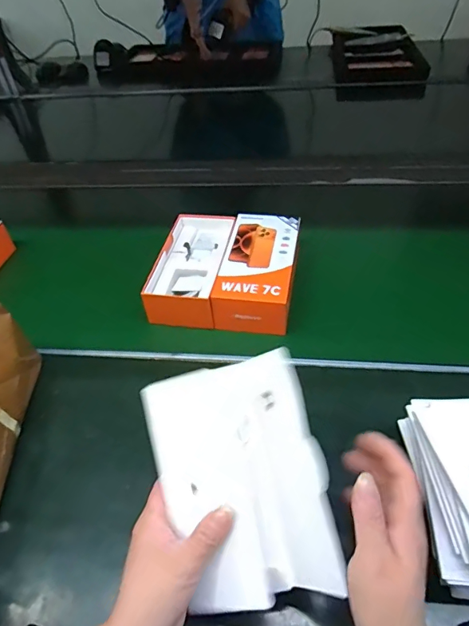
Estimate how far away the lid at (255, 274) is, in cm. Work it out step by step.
Opposite edges: (261, 215), (246, 333)
Physical span ≈ 16.0 cm
Span in pixels = √((261 − 246)² + (333 − 215)²) = 119 px
Focal length ≈ 450 px
Distance = focal length × physical span ÷ span in pixels = 450 × 16.0 ÷ 119 = 60.5 cm
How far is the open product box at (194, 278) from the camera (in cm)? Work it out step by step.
Opposite edges: (196, 215), (173, 326)
Physical span ≈ 16.0 cm
Span in pixels = √((196 − 173)² + (326 − 215)²) = 113 px
Distance = focal length × physical span ÷ span in pixels = 450 × 16.0 ÷ 113 = 63.7 cm
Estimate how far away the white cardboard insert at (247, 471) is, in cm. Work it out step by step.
Opposite edges: (215, 368), (271, 608)
Physical span ≈ 18.0 cm
Span in pixels = √((271 − 215)² + (608 − 368)²) = 246 px
Distance = focal length × physical span ÷ span in pixels = 450 × 18.0 ÷ 246 = 32.9 cm
